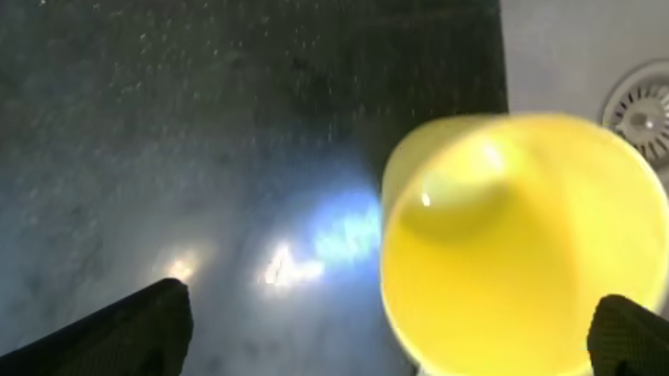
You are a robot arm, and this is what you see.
| the spot at pixel (271,47) depth | 17.7 cm |
| the spot at pixel (86,128) vs the spot at pixel (613,247) closest | the spot at pixel (613,247) |
| viewer distance to the spot at pixel (634,237) | 11.8 cm |
| camera depth of the spot at pixel (152,238) | 19.1 cm |
| Euclidean distance the spot at pixel (634,237) to the spot at pixel (271,47) | 13.9 cm |
| distance from the spot at pixel (152,238) to the spot at pixel (145,251) | 0.6 cm |
| sensor-to-spot at pixel (145,251) distance | 19.2 cm |
| depth at the spot at pixel (665,89) | 19.2 cm |
